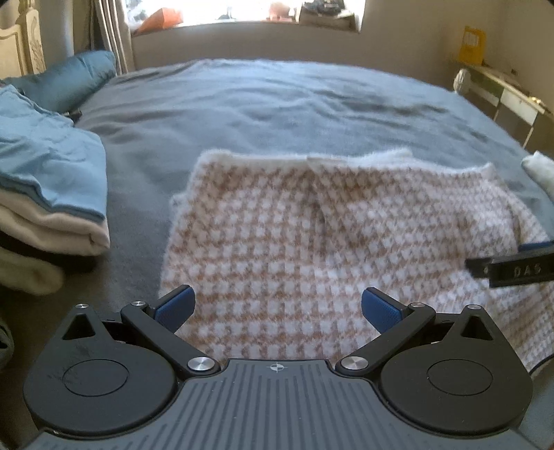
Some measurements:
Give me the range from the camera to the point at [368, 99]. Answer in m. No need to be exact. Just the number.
0.53
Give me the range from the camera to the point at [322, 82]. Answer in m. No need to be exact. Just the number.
0.60
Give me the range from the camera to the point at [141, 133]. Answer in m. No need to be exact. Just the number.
0.38
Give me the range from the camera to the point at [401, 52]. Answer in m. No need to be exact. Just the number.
1.23
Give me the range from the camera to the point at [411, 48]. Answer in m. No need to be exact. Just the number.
1.20
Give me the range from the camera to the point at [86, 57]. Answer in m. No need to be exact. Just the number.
0.56
